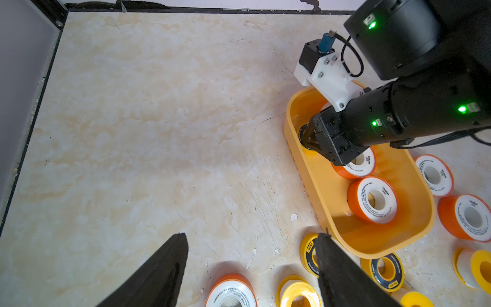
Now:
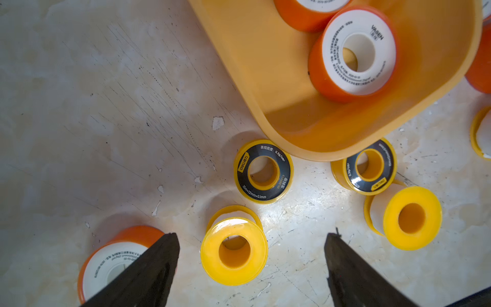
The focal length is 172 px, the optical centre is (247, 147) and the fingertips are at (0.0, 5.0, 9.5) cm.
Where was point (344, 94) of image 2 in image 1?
[368, 219]
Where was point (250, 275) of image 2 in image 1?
out of view
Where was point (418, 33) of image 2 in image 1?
[407, 198]
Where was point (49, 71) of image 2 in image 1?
[213, 169]
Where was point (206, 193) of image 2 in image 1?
[280, 261]
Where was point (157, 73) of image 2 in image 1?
[266, 181]
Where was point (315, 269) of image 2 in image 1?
out of view
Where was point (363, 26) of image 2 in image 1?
[378, 186]
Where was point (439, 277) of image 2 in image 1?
out of view
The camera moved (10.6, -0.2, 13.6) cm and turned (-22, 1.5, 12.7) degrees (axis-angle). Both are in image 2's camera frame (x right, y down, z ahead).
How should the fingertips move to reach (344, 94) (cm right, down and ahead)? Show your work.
In image 1: (368, 219)
Lens distortion: small, but non-square pixels can throw off triangulation
Estimated depth ≈ 14.6 cm
Right of the camera ≈ 8.3 cm
Down from the camera ≈ -4.3 cm
From the fingertips = (right, down, depth) - fingertips = (8.3, -4.3, 14.6) - (0.0, 5.0, 9.5) = (8.3, -9.3, 5.1) cm
Between the fingers? no
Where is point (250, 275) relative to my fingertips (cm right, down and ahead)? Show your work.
In image 1: out of view, so can't triangulate
Estimated depth ≈ 14.6 cm
Right of the camera ≈ 0.3 cm
Down from the camera ≈ 10.2 cm
From the fingertips = (right, down, depth) - fingertips = (0.3, 10.2, 14.6) - (0.0, 5.0, 9.5) = (0.3, 5.2, 5.1) cm
Between the fingers? no
